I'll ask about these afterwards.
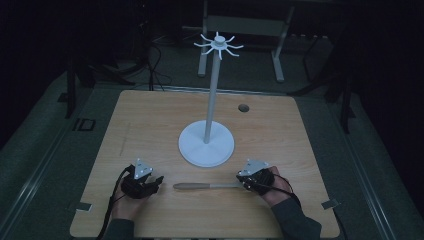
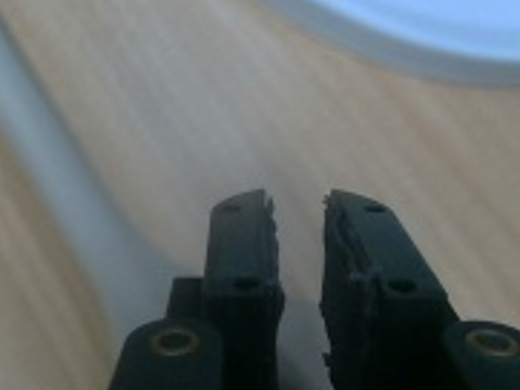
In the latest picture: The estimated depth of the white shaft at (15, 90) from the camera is 14.6 cm.
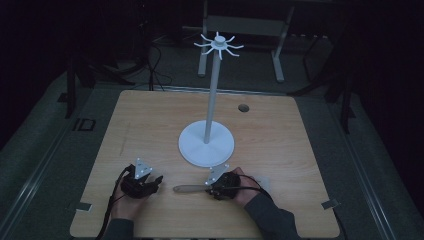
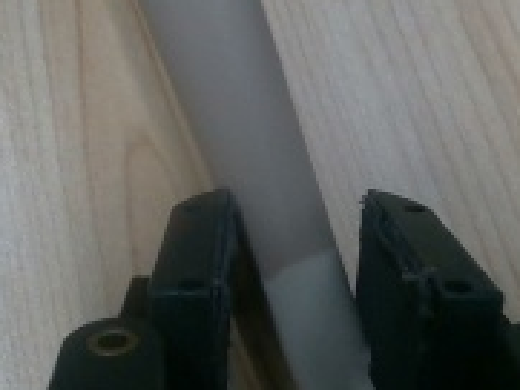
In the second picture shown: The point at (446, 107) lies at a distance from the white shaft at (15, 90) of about 11.5 cm.
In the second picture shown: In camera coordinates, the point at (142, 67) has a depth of 15.8 cm.
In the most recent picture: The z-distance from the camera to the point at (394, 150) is 12.5 cm.
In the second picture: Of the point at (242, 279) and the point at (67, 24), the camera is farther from the point at (67, 24).
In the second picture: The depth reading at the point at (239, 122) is 16.0 cm.
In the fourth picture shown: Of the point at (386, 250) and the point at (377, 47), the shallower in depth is the point at (386, 250).
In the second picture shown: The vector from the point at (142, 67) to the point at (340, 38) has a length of 5.6 cm.
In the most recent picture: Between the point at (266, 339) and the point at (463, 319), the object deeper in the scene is the point at (266, 339).
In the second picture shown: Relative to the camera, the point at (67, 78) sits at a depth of 15.1 cm.
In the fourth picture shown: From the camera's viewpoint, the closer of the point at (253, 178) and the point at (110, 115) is the point at (253, 178).
